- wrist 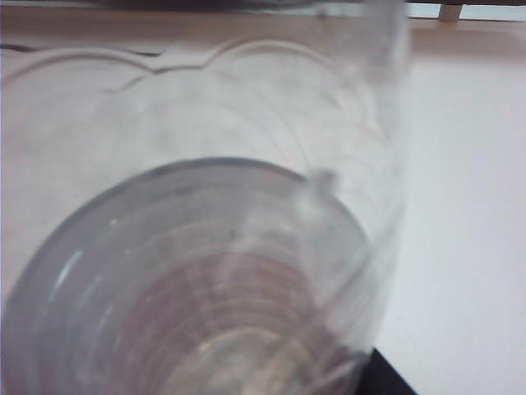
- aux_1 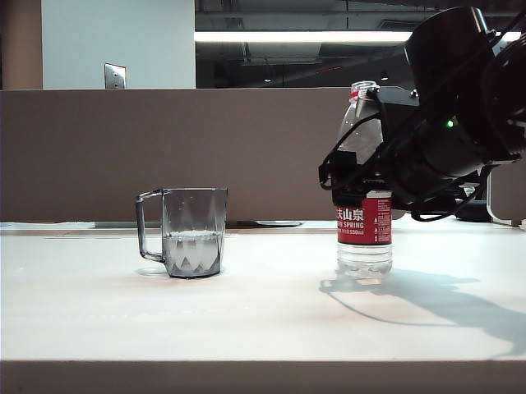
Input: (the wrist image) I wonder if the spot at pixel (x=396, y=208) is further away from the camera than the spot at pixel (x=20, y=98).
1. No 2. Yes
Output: 1
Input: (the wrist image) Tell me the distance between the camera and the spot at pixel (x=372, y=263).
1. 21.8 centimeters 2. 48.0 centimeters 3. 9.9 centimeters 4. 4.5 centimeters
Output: 1
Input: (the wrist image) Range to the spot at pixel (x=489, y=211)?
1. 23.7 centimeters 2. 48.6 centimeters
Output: 1
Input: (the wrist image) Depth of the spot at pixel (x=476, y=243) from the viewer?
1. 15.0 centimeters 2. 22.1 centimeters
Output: 2
